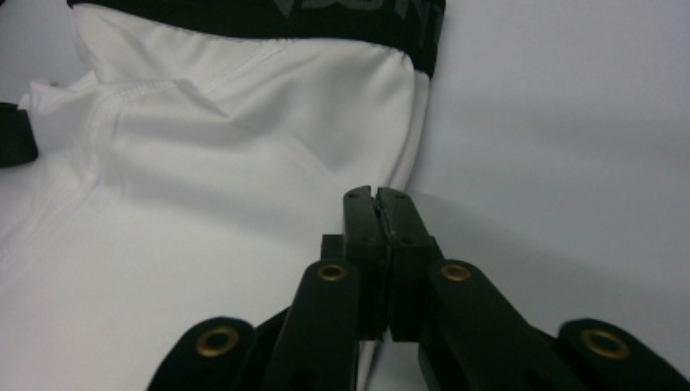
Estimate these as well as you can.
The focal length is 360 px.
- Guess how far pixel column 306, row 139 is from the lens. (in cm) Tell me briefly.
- The range from the camera to pixel column 306, row 139 is 10.7 centimetres.
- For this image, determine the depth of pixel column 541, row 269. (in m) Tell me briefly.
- In camera coordinates, pixel column 541, row 269 has a depth of 0.101 metres.
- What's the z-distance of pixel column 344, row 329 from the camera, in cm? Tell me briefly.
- Pixel column 344, row 329 lies at roughly 5.5 centimetres from the camera.
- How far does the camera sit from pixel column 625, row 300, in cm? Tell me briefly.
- From where the picture was taken, pixel column 625, row 300 is about 9.4 centimetres away.
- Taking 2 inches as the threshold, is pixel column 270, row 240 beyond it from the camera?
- Yes
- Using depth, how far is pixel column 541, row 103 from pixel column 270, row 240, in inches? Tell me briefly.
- Taking depth into account, pixel column 541, row 103 and pixel column 270, row 240 are 3.9 inches apart.
